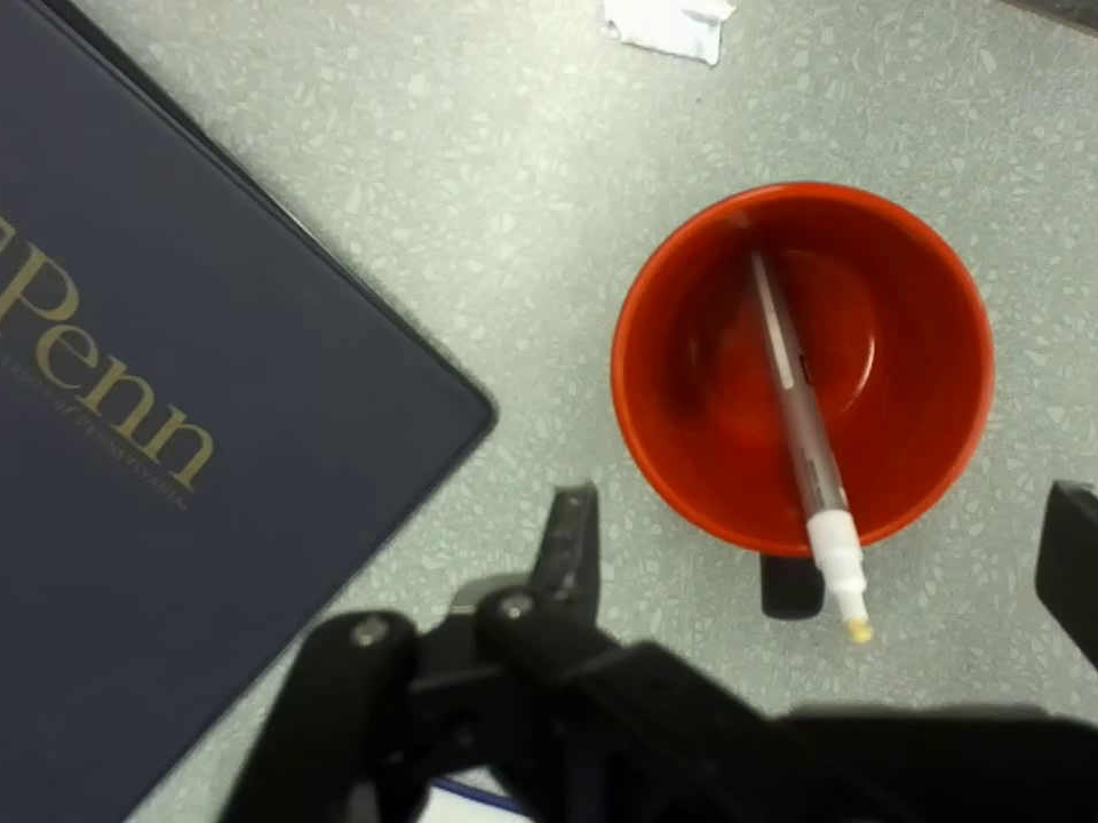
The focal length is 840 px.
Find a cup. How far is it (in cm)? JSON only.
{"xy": [663, 367], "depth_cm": 25.5}
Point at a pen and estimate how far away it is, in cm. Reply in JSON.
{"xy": [805, 429], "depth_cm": 22.9}
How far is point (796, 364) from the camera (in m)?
0.250
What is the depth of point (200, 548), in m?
0.312
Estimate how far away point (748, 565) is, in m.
0.300
